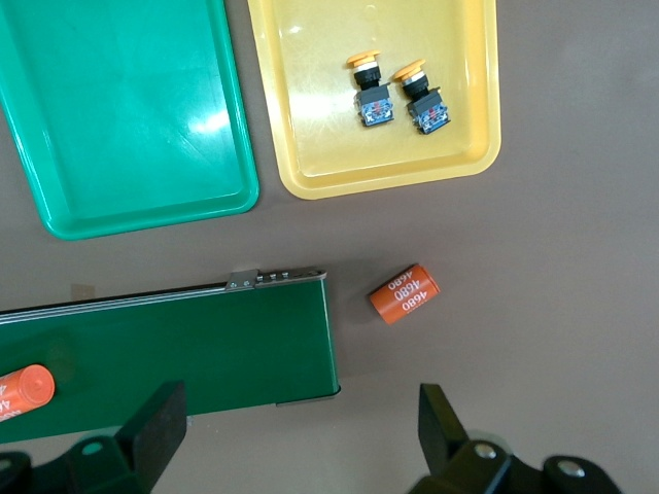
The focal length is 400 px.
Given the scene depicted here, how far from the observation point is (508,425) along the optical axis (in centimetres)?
59.7

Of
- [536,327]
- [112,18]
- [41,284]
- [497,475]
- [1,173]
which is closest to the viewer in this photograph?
[497,475]

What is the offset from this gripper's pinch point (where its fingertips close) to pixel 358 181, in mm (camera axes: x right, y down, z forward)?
(42, -139, 309)

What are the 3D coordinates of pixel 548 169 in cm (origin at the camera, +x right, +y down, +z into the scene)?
(27.7, -10.2, 50.7)

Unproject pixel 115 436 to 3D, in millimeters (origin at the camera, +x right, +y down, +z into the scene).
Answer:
(-62, 54, 113)

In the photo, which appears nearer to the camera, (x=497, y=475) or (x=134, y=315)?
(x=497, y=475)

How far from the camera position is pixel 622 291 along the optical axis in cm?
55.7

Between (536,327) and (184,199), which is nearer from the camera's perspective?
(184,199)

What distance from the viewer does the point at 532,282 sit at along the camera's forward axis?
0.543 metres

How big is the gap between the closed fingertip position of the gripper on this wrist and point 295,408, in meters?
0.434

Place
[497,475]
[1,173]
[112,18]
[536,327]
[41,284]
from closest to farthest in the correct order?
1. [497,475]
2. [112,18]
3. [1,173]
4. [41,284]
5. [536,327]

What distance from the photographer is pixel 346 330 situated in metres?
0.540

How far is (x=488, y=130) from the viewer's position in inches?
18.54

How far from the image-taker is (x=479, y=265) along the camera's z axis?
1.743ft

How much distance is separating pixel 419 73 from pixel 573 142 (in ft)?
0.733

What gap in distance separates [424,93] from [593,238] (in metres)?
0.307

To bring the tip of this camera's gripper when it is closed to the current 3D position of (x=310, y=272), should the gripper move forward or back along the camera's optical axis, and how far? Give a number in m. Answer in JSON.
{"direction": "forward", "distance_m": 0.303}

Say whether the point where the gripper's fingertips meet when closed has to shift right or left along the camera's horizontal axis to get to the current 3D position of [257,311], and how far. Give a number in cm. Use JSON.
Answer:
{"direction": "left", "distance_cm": 7.4}

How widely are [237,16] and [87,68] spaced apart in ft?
0.580

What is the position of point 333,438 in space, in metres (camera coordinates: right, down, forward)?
(0.001, 0.278, 0.579)

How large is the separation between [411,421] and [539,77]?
0.491m

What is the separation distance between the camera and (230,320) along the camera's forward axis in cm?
45.4

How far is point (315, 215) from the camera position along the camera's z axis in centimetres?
49.9

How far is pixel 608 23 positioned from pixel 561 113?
0.362ft

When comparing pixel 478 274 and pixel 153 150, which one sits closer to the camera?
pixel 153 150

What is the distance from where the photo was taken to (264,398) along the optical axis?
48.0 centimetres

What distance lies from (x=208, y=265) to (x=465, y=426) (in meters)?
0.441
